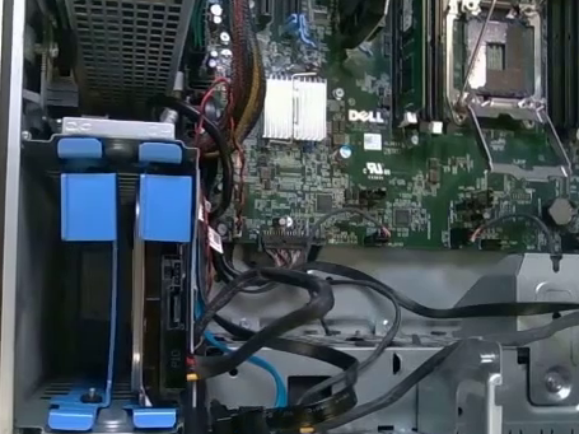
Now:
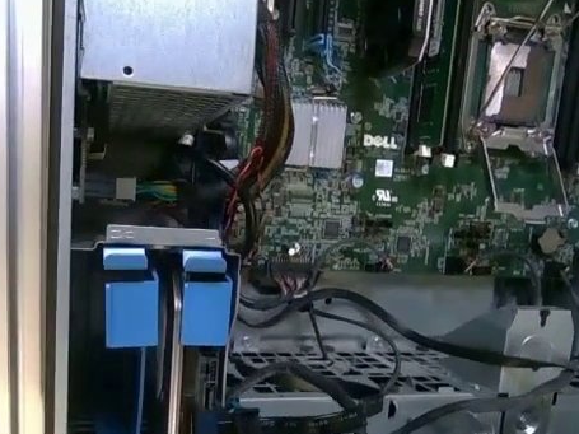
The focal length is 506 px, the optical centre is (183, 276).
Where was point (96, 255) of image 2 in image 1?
[51, 149]
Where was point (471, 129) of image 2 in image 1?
[458, 101]
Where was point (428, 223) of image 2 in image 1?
[425, 196]
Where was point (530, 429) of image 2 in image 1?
[563, 391]
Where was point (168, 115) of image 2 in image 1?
[135, 54]
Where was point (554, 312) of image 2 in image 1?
[567, 256]
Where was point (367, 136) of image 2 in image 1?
[351, 111]
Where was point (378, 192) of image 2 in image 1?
[369, 166]
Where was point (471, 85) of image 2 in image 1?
[452, 61]
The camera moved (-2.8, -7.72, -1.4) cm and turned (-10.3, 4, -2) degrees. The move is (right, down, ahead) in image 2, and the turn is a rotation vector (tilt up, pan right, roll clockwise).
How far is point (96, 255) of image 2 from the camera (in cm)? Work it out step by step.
In image 1: (51, 149)
Lens distortion: small
Corrected for the turn = (51, 149) rotated by (10.3, -4, 2) degrees = (9, 37)
Disparity in y = 37 − 255 = -218 px
Pixels from centre = 37 − 276 = -239 px
Depth = (focal length × move down − pixels from centre × move ahead) ÷ disparity = (506 × (-7.72) − (-239) × (-1.4)) ÷ (-218) = (-3906.32 − 334.6) ÷ (-218) = -4240.92 ÷ (-218) = 19.5 cm
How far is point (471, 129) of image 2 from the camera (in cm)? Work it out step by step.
In image 1: (458, 101)
Lens distortion: small
Corrected for the turn = (458, 101) rotated by (10.3, -4, 2) degrees = (441, 10)
Disparity in y = 10 − 129 = -119 px
Pixels from centre = 10 − 276 = -266 px
Depth = (focal length × move down − pixels from centre × move ahead) ÷ disparity = (506 × (-7.72) − (-266) × (-1.4)) ÷ (-119) = (-3906.32 − 372.4) ÷ (-119) = -4278.72 ÷ (-119) = 36.0 cm
